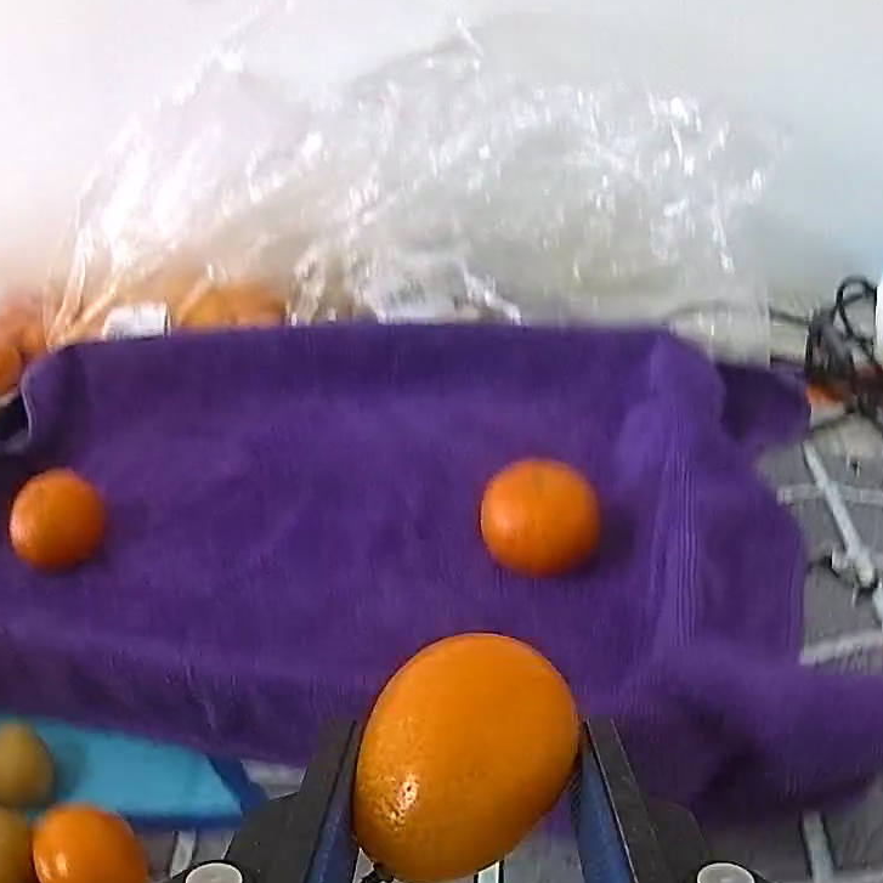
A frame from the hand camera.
Give me the width of the small orange at column 538, row 509, please. I need it in centimetres. Answer in JSON.
Answer:
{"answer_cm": 3.9}
Give me the width of the round orange at column 470, row 734, please. I need it in centimetres. Answer in JSON.
Answer:
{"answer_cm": 3.9}
Depth reading at the small orange at column 538, row 509 in centimetres? Answer in JSON.
Answer:
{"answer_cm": 23.9}
What distance separates the round orange at column 470, row 734 from the camera in centimetres? Answer in JSON.
Answer:
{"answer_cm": 10.2}
